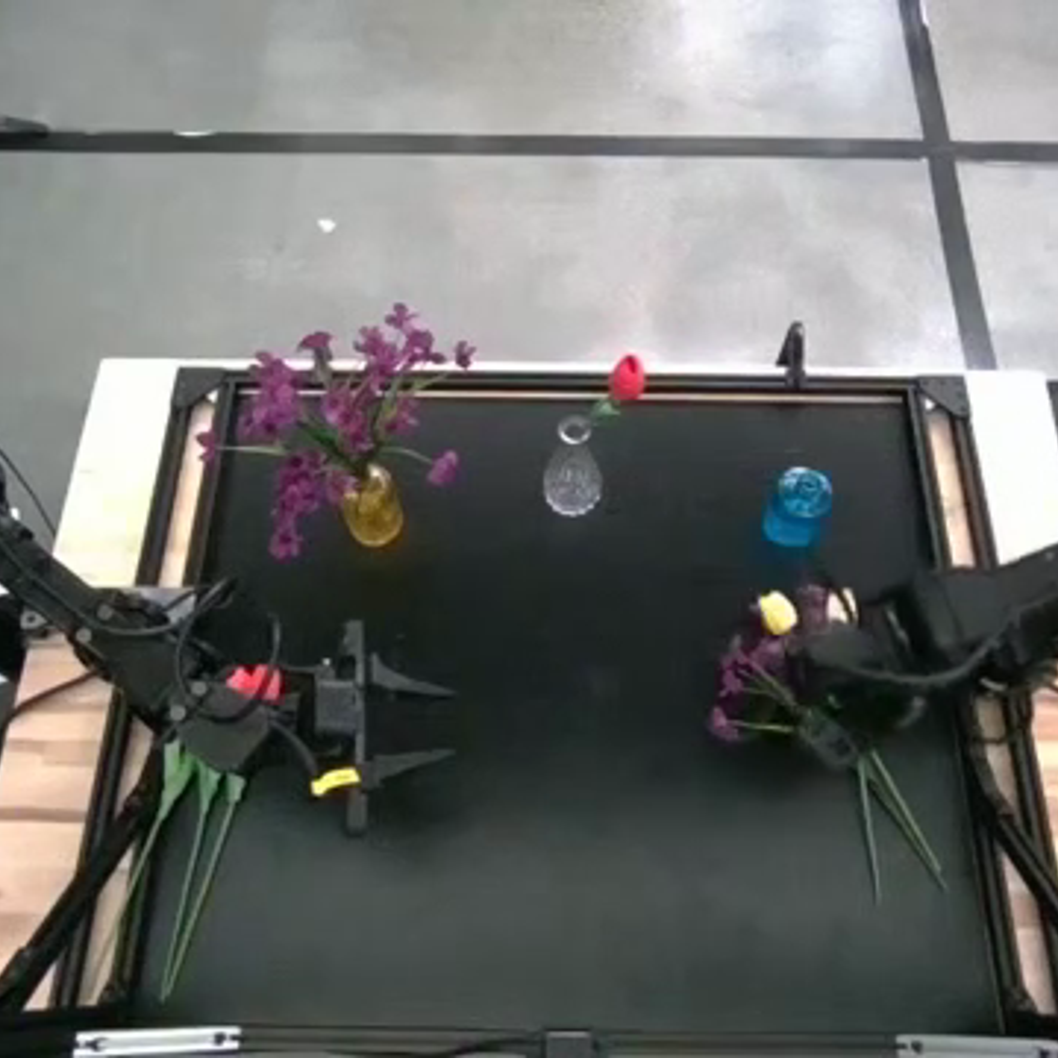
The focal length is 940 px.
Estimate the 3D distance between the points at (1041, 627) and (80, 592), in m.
0.845
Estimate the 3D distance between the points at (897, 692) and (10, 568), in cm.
73.4
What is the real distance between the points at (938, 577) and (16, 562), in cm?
71.3
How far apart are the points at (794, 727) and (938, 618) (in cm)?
19.2
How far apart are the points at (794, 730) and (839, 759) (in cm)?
4.6
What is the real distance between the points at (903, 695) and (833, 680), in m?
0.095
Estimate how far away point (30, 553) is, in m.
0.707
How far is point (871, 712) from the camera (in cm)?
86.9
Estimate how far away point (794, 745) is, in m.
0.878
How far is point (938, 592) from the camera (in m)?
0.744
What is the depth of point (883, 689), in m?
0.836
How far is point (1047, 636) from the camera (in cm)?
87.6
